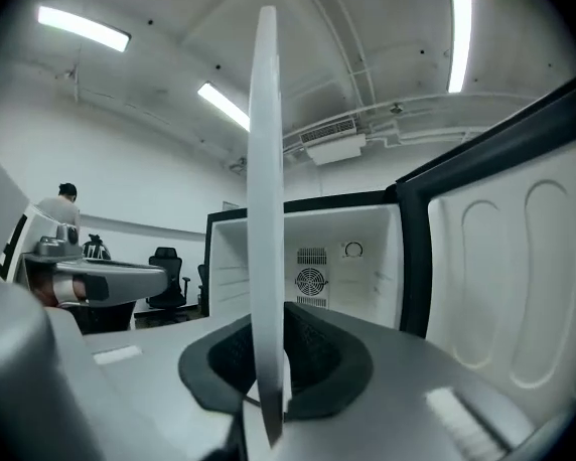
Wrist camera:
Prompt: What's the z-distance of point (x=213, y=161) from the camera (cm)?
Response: 287.9 centimetres

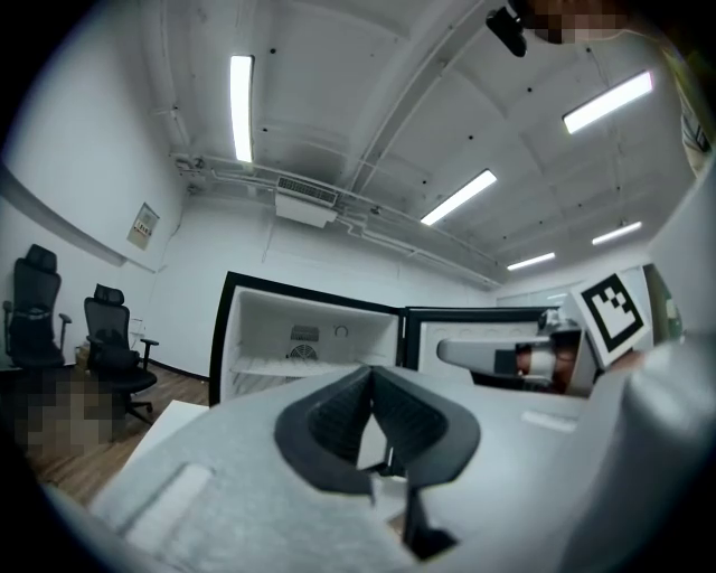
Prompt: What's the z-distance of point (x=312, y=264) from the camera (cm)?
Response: 285.4 centimetres

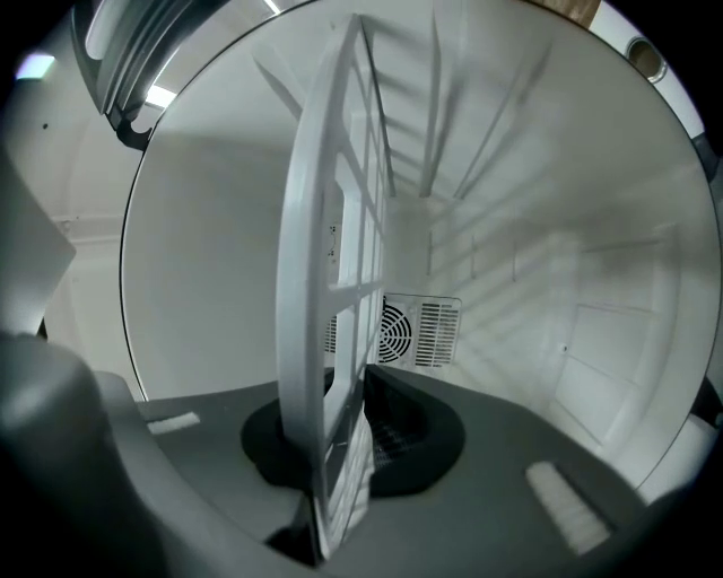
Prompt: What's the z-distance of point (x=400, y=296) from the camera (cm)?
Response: 20.8 centimetres

